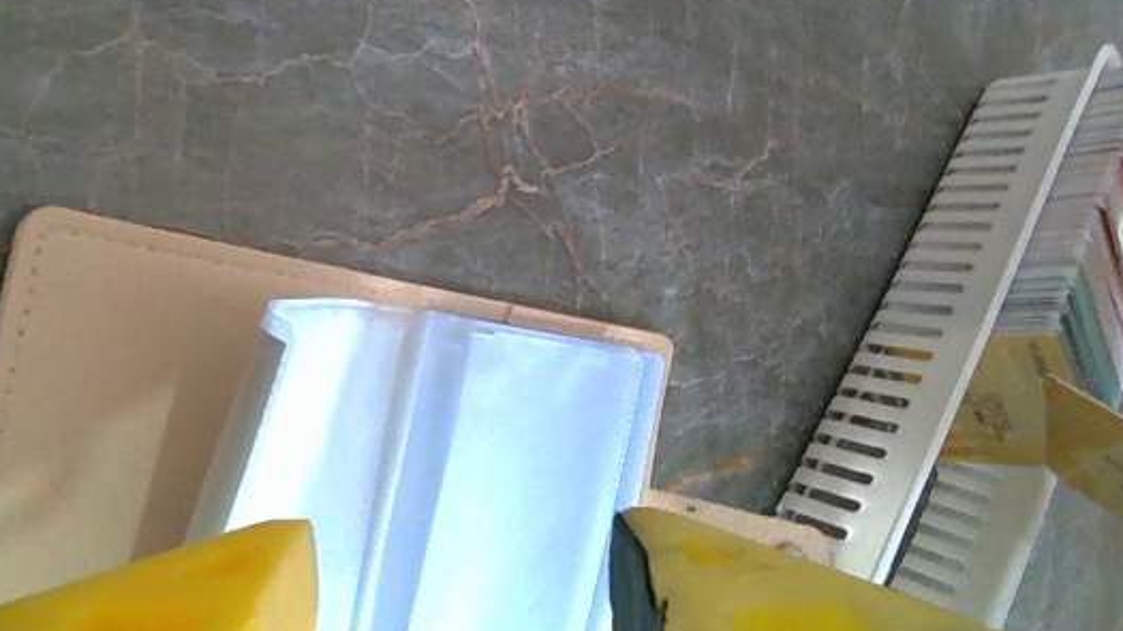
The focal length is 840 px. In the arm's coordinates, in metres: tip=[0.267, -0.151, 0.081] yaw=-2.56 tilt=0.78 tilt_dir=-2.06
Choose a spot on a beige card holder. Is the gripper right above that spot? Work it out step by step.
Beige card holder: at (125, 339)
Where the gripper would land: (201, 415)
Offset right in the image ≈ -0.013 m
Offset up in the image ≈ 0.015 m
Image right, in the arm's axes = (cos(yaw), sin(yaw)) = (cos(-2.56), sin(-2.56)) = (-0.836, -0.549)
Image up, in the arm's axes = (-sin(yaw), cos(yaw)) = (0.549, -0.836)
Move = offset right * image right + offset up * image up = -0.013 * (-0.836, -0.549) + 0.015 * (0.549, -0.836) = (0.019, -0.005) m
Goal = tip + move = (0.267, -0.151) + (0.019, -0.005) = (0.286, -0.156) m
Distance to move = sqrt(0.019^2 + (-0.005)^2) = 0.01965 m
Lined up (within 0.02 m)? 0.01965 < 0.02, so yes
